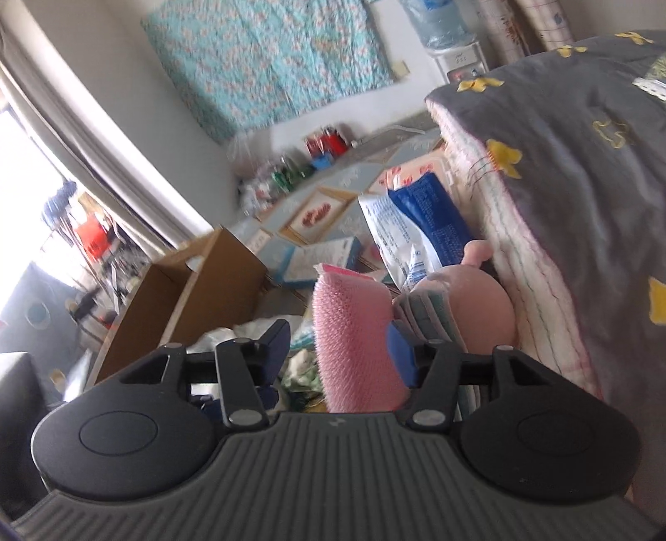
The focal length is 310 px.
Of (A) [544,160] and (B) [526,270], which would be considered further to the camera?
(A) [544,160]

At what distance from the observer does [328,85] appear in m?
1.467

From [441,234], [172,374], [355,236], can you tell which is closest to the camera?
[172,374]

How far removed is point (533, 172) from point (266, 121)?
5.396 ft

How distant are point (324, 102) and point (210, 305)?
4.782 ft

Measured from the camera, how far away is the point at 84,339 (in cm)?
200.1

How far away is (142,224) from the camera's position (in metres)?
1.681

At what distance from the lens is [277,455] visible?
4.6 cm

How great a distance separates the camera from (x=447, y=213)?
10.90 inches

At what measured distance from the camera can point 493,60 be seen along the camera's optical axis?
1176 mm

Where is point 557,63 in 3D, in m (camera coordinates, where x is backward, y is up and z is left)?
(-0.354, 0.340, -0.375)

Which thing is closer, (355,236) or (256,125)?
(355,236)

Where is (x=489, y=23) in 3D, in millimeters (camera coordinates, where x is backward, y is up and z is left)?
(-1043, 1149, -723)

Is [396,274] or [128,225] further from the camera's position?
[128,225]

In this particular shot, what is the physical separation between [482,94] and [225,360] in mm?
507

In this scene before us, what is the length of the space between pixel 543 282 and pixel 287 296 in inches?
13.88

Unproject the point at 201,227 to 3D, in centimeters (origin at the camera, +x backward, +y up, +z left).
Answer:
(-180.6, 21.0, 86.0)

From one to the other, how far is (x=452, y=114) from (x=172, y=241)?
1858mm

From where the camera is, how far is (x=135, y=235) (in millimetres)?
1720

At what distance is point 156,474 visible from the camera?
0.037m

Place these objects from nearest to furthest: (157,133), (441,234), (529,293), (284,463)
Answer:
(284,463), (529,293), (441,234), (157,133)

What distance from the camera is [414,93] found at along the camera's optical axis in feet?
4.833

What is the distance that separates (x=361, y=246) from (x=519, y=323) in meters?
0.251
